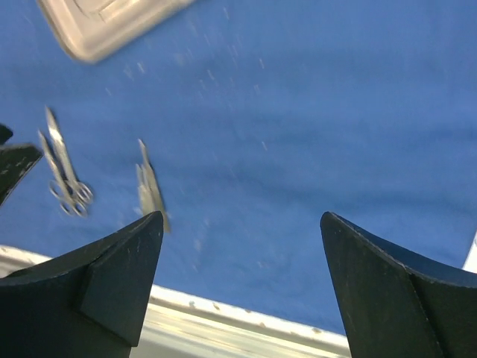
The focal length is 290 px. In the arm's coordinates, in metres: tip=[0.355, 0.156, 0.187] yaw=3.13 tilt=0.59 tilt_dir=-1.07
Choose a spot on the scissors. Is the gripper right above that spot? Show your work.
Scissors: at (71, 206)
Where the gripper would land: (294, 145)
Gap right in the picture ≈ -0.331 m
Gap up in the picture ≈ -0.123 m
Picture right, in the arm's axes = (cos(yaw), sin(yaw)) = (cos(3.13), sin(3.13)) = (-1.000, 0.012)
Picture up, in the arm's axes = (-sin(yaw), cos(yaw)) = (-0.012, -1.000)
Move = gap right × picture right + gap up × picture up = -0.331 × (-1.000, 0.012) + (-0.123) × (-0.012, -1.000) = (0.332, 0.119) m
New position = tip + move = (0.355, 0.156) + (0.332, 0.119) = (0.687, 0.275) m
Length of the move = √(0.332² + 0.119²) = 0.353 m
Lined up (within 0.02 m)? 0.353 ≥ 0.02, so no
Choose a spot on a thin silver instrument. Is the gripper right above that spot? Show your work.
Thin silver instrument: at (150, 194)
Where the gripper would land: (294, 145)
Gap right in the picture ≈ -0.182 m
Gap up in the picture ≈ -0.080 m
Picture right, in the arm's axes = (cos(yaw), sin(yaw)) = (cos(3.13), sin(3.13)) = (-1.000, 0.012)
Picture up, in the arm's axes = (-sin(yaw), cos(yaw)) = (-0.012, -1.000)
Move = gap right × picture right + gap up × picture up = -0.182 × (-1.000, 0.012) + (-0.080) × (-0.012, -1.000) = (0.183, 0.078) m
New position = tip + move = (0.355, 0.156) + (0.183, 0.078) = (0.538, 0.234) m
Length of the move = √(0.183² + 0.078²) = 0.199 m
Lined up (within 0.02 m)? 0.199 ≥ 0.02, so no
